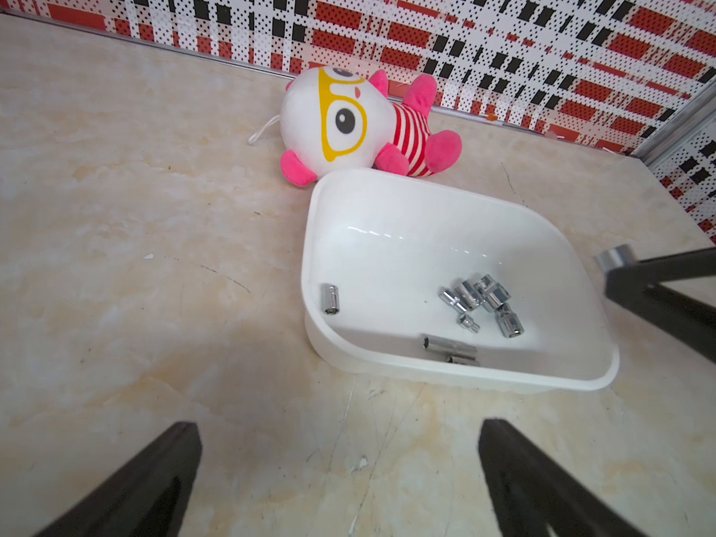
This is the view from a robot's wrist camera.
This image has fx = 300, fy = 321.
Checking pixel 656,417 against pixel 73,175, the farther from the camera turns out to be pixel 656,417.
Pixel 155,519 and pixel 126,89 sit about 427 mm from each other.
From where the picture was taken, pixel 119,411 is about 181 mm away.
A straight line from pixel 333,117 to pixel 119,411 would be 274 mm long.
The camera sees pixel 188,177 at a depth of 294 mm.
